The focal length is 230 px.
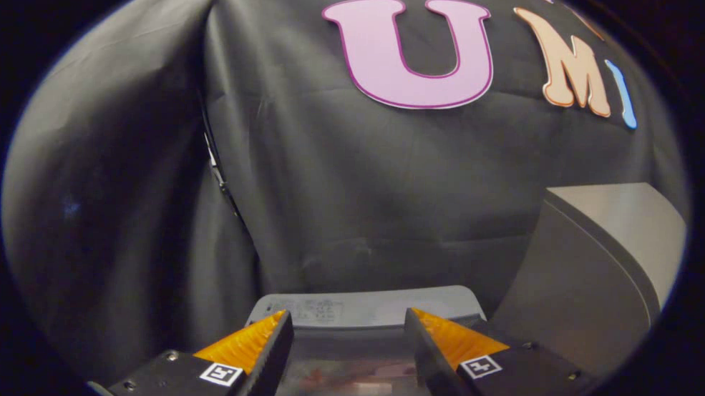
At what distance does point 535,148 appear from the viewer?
32.5 cm

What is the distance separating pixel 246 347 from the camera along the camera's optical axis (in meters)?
0.086

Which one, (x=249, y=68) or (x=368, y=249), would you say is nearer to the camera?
(x=249, y=68)

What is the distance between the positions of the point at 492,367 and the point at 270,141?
1.276 feet

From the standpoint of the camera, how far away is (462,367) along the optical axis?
0.201ft

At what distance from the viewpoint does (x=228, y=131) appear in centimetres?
31.4

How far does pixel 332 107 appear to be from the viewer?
34.0cm

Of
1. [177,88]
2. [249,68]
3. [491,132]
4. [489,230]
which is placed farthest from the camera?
[489,230]

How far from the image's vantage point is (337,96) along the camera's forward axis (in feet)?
1.093

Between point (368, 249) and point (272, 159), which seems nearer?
point (272, 159)

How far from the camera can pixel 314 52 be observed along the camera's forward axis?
0.297 meters

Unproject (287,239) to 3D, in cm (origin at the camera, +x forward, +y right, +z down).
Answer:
(41.5, -12.0, 8.5)

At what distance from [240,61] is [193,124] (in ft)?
0.445

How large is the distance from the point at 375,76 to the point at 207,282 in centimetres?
46.7

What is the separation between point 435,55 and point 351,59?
0.132 m

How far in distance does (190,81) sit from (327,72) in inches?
8.53

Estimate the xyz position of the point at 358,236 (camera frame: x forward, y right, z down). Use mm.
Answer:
(425, 11, 82)

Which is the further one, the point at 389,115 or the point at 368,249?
the point at 368,249

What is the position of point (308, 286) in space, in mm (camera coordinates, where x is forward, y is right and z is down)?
(449, -93, 211)

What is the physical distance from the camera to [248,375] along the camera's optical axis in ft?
0.201

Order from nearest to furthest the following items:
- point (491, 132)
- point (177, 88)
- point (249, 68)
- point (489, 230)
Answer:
1. point (177, 88)
2. point (249, 68)
3. point (491, 132)
4. point (489, 230)

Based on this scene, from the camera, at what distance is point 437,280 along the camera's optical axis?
431 millimetres

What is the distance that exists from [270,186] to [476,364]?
37.6cm
